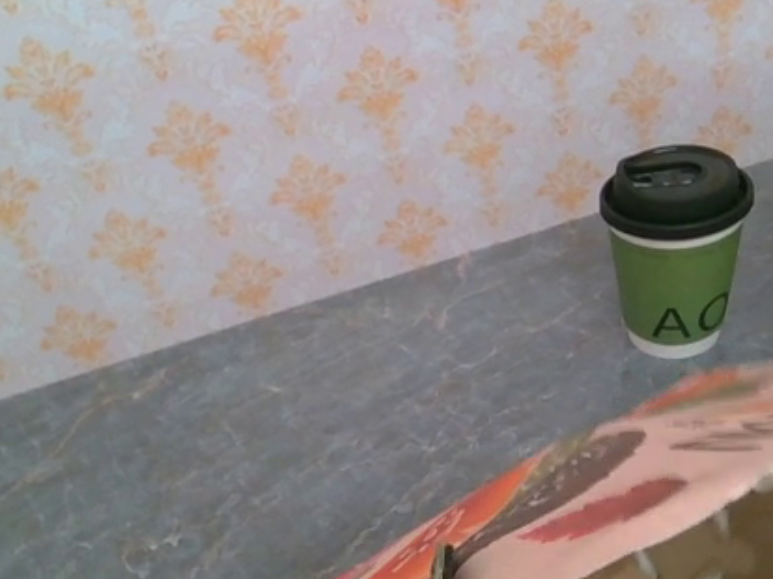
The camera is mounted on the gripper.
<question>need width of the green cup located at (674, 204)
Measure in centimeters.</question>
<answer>About 7.7 cm</answer>
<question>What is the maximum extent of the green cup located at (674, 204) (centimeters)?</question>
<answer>About 13.4 cm</answer>
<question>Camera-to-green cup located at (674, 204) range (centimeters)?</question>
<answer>About 41.4 cm</answer>
